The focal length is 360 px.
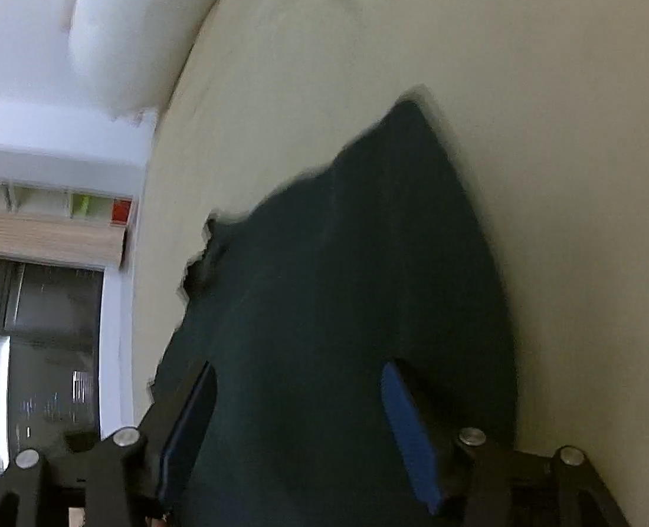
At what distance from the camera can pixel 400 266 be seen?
12.5 cm

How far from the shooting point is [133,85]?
89.2 cm

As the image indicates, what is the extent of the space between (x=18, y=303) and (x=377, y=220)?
2.81 m

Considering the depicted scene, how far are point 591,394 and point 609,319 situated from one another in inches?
0.73

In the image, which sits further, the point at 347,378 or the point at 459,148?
the point at 347,378

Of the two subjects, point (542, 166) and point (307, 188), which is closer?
point (542, 166)

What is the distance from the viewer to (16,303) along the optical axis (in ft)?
6.20

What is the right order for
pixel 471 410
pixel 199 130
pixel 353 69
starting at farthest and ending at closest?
pixel 199 130, pixel 353 69, pixel 471 410

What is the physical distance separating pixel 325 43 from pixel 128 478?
0.24 metres

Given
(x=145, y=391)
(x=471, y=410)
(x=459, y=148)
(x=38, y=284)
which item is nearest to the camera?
(x=471, y=410)

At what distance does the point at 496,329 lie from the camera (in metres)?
0.10

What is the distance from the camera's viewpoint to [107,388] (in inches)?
79.75

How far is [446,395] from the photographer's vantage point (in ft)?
0.33

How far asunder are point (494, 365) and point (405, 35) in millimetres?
143

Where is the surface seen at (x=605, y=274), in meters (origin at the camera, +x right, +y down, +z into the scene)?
(0.068, 0.002, 0.069)

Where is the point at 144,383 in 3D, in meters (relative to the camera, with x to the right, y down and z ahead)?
(-0.354, 0.239, 0.634)

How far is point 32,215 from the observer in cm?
189.6

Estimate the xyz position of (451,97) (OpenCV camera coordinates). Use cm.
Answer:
(4.7, -6.0, 11.8)

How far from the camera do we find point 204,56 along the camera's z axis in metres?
0.63

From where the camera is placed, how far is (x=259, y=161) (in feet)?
0.89

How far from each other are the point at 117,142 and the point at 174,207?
165.5 centimetres

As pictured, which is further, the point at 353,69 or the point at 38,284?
the point at 38,284

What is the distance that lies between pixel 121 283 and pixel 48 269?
61.3cm
